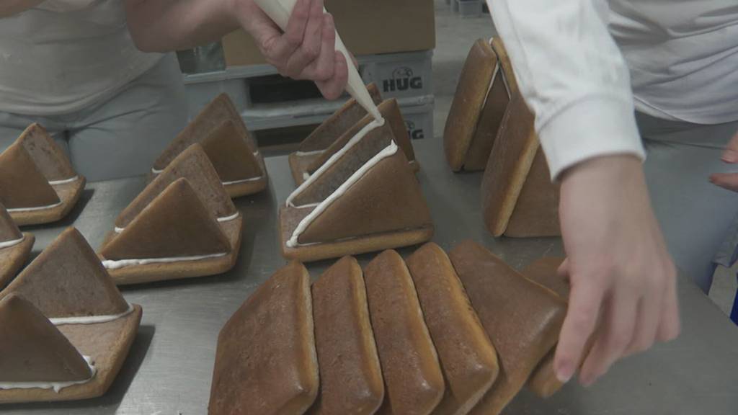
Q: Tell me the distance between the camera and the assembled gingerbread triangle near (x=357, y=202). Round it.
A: 74cm
